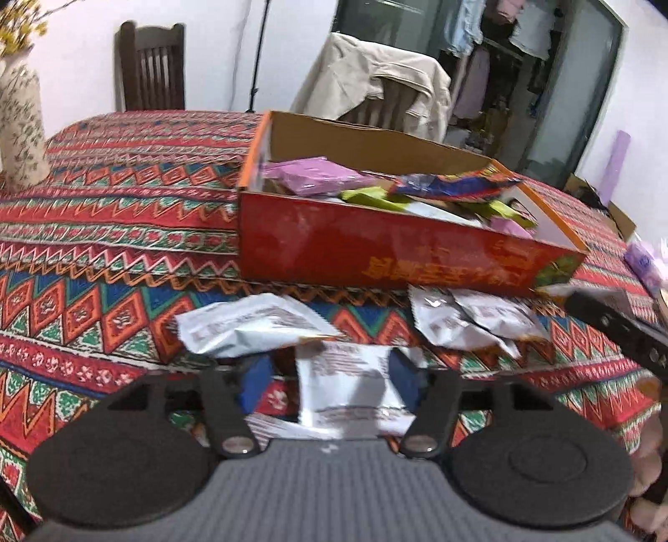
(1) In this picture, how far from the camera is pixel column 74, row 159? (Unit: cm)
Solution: Its depth is about 32 cm.
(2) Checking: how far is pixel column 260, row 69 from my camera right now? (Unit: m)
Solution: The camera is 1.42 m from pixel column 260, row 69.
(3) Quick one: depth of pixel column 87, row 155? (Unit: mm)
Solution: Roughly 331 mm.
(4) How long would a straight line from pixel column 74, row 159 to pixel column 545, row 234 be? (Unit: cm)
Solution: Approximately 64 cm.
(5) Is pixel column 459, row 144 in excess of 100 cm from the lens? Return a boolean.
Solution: True
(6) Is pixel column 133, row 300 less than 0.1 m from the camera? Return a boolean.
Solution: False
